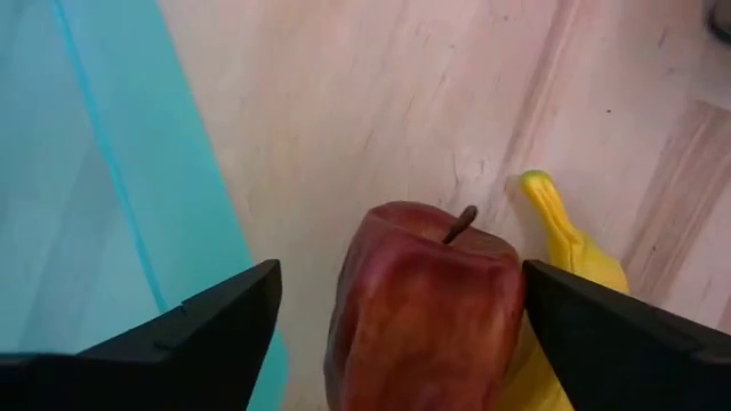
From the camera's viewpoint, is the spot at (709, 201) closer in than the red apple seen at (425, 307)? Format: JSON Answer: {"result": false}
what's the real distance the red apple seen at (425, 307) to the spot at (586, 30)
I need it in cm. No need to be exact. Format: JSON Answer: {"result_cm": 12}
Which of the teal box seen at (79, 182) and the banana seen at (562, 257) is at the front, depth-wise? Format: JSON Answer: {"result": "banana"}
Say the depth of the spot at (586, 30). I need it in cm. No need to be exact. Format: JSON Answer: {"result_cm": 13}
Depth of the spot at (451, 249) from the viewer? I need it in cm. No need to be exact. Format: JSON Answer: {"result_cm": 9}
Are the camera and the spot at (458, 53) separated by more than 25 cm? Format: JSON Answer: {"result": false}
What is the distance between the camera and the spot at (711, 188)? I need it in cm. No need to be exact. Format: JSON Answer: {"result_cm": 13}
